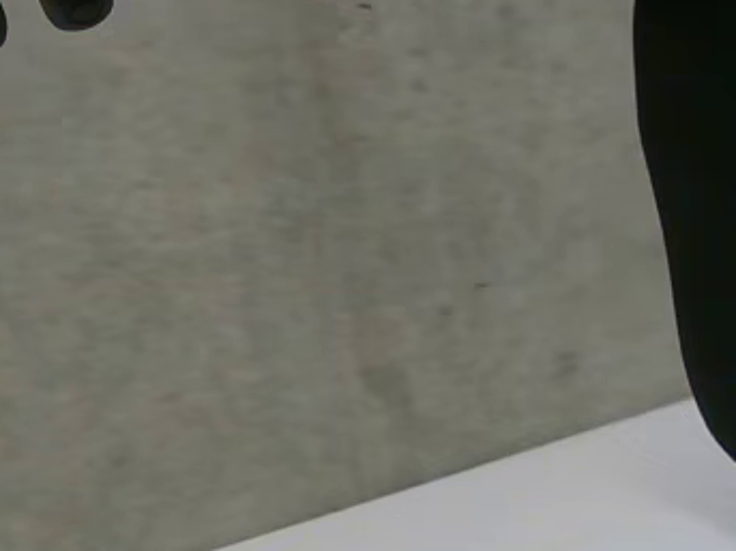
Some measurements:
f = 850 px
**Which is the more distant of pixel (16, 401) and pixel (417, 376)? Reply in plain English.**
Pixel (417, 376) is the more distant one.

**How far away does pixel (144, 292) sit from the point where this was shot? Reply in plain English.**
The depth is 26.7 inches.

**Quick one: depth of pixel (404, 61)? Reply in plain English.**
28.5 inches or so.

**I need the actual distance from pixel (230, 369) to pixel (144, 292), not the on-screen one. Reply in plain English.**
It comes to 3.8 inches.

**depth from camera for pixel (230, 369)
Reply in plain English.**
About 27.9 inches.

